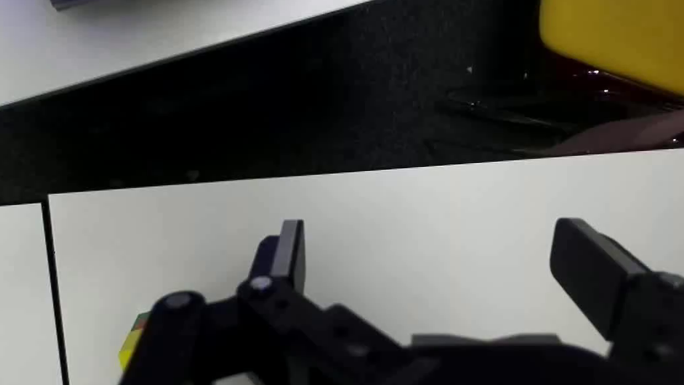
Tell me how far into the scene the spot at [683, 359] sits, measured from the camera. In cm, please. 8.6
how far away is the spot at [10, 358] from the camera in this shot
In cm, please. 50.7
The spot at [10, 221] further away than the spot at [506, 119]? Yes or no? No
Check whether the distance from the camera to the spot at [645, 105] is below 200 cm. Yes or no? Yes
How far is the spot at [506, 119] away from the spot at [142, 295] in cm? 119.6
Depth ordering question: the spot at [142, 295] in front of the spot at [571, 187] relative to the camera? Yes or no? Yes
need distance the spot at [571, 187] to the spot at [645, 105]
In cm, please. 51.3
